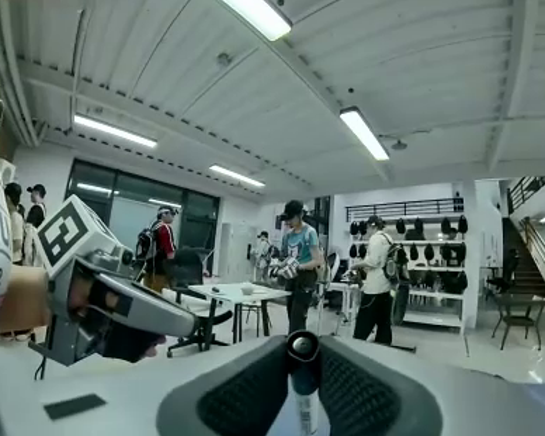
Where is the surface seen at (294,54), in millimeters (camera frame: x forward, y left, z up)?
(1657, -150, 1486)

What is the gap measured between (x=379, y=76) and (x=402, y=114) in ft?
2.32

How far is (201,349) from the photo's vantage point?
1.94 m

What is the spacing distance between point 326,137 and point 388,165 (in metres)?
1.49

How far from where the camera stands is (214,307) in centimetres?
182.2

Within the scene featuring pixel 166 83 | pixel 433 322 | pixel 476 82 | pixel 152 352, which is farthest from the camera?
pixel 433 322

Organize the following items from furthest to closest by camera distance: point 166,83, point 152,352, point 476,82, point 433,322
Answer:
1. point 433,322
2. point 166,83
3. point 476,82
4. point 152,352

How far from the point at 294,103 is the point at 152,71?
1.63m

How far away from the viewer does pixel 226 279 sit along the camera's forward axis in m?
4.75

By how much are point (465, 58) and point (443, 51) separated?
9.70 inches

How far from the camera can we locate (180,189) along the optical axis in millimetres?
4845

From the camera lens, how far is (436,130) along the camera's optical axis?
6.375ft

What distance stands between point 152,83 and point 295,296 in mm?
2822

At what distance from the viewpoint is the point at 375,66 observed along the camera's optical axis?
5.329 feet

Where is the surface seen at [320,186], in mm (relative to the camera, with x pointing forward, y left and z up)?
(4805, -1114, 744)

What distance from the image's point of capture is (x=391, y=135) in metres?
2.50

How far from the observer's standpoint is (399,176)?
12.132 feet

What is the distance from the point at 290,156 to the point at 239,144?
0.90 m

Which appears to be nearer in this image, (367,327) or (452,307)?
(367,327)

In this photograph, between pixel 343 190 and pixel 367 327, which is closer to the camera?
pixel 367 327

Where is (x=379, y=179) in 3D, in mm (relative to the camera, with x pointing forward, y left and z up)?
(3955, -2182, 818)

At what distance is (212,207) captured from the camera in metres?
5.17

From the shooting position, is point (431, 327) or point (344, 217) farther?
point (344, 217)
